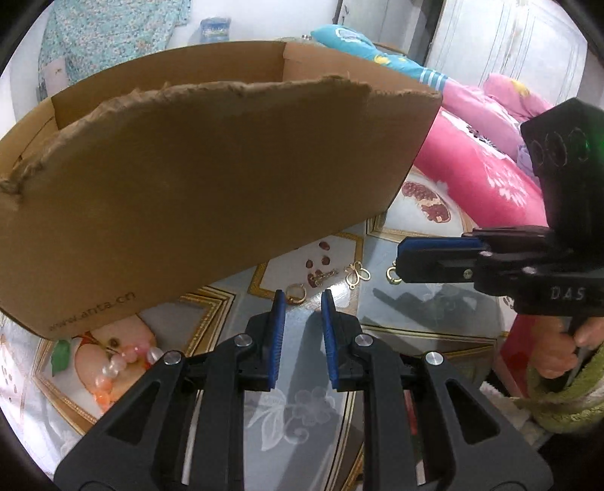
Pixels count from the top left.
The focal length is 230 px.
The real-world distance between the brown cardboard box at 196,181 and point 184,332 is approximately 0.09 m.
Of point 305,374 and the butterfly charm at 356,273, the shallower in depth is point 305,374.
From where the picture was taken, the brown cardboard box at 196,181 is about 0.07 m away.
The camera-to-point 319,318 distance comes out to 0.13 m.
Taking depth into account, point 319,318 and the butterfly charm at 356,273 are 0.04 m apart.
